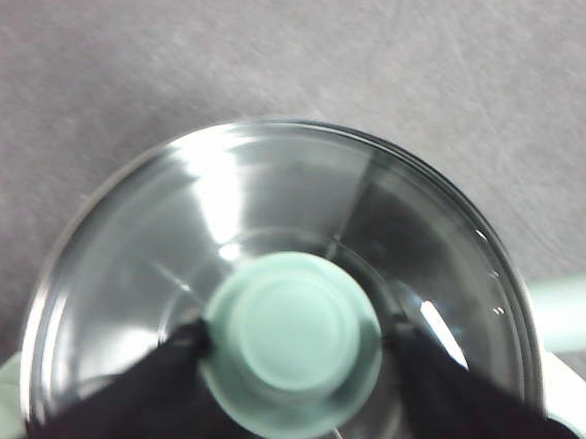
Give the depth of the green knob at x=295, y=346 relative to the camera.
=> 11.4 cm.
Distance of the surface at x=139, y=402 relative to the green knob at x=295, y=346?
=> 4.1 cm.
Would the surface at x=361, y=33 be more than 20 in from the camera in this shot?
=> Nope.
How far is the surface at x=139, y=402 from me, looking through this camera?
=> 8.4 cm.
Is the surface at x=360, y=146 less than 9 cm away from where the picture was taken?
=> Nope.
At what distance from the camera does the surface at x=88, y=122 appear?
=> 32.8 cm.
